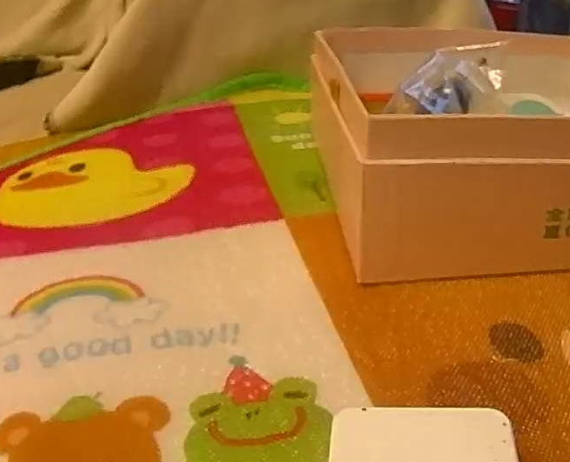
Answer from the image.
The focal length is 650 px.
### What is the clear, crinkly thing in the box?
a plastic bag

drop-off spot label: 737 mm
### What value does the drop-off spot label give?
737 mm

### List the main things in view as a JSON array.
["cartoon play mat", "open cardboard box", "clear plastic bag", "white object with rounded corners", "beige fabric"]

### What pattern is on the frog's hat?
light dots on red

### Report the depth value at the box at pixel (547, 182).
approximately 9.3 in

